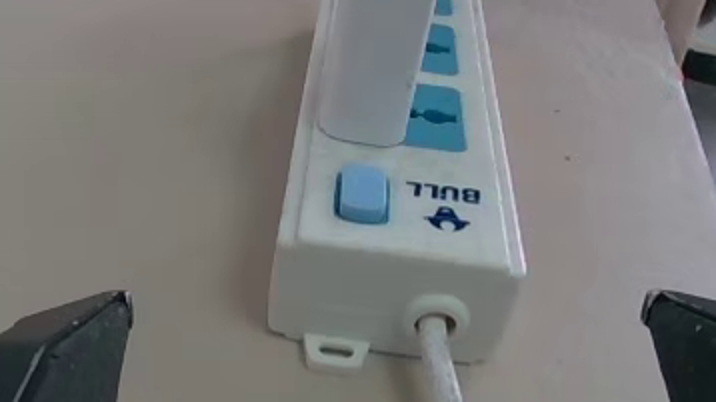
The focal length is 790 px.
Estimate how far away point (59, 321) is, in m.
0.09
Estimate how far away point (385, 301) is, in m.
0.18
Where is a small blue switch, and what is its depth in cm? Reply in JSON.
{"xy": [361, 185], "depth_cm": 18.4}
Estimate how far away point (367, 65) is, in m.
0.19
